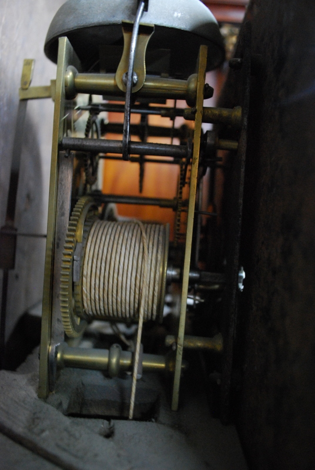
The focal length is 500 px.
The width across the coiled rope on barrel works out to 1.5 inches.
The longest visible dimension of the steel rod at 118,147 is 2.3 inches.
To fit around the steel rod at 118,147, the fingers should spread 0.2 inches.
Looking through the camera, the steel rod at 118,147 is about 8.9 inches away.
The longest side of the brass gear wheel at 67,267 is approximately 2.6 inches.
